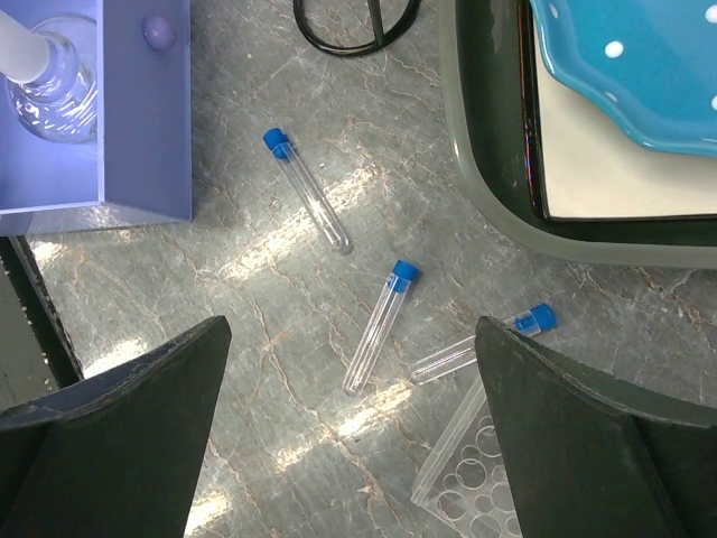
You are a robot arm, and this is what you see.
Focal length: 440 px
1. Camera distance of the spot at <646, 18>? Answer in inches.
Its depth is about 7.4 inches.
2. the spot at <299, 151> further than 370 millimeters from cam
No
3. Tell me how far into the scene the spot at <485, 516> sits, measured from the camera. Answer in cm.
It's roughly 21.1 centimeters from the lens.
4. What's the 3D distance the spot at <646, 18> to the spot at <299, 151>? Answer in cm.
~18.8 centimeters
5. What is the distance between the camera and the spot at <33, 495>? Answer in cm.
Close to 6.0 centimeters.
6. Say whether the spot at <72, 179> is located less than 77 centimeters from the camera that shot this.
Yes
